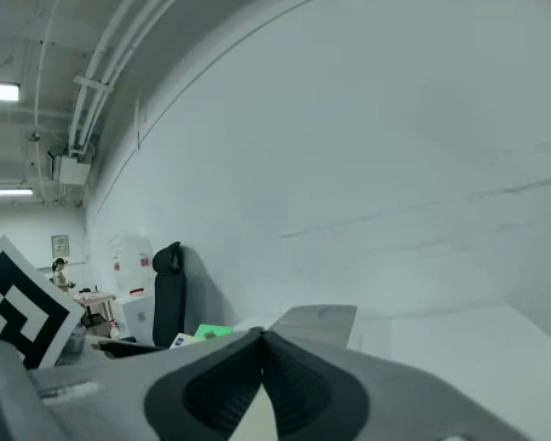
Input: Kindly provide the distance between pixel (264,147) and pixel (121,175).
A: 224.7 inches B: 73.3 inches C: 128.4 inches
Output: B
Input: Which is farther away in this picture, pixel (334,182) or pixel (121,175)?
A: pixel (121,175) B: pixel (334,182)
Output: A
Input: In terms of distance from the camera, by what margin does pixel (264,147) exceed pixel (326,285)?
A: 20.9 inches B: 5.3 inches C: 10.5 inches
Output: B
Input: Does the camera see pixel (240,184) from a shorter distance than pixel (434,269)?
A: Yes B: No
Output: B
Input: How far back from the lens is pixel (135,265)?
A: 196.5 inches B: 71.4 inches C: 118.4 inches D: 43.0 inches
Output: D
